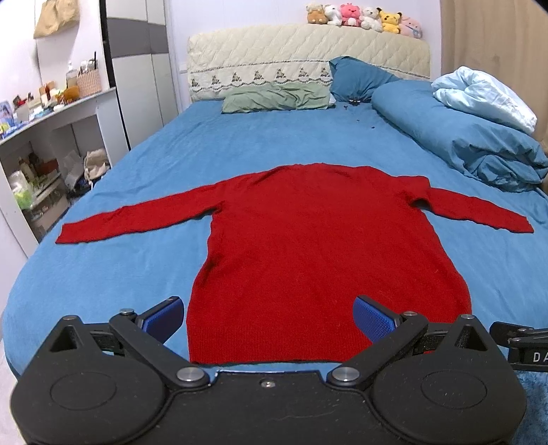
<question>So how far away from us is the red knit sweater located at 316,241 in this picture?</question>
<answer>40.1 centimetres</answer>
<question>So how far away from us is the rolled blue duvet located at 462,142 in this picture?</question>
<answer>61.7 centimetres</answer>
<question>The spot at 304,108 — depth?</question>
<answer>134.3 centimetres</answer>
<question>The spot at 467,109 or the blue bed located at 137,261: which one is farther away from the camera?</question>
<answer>The spot at 467,109</answer>
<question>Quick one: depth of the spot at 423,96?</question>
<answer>89.3 centimetres</answer>
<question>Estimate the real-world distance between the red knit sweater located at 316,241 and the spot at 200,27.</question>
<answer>195.0 centimetres</answer>
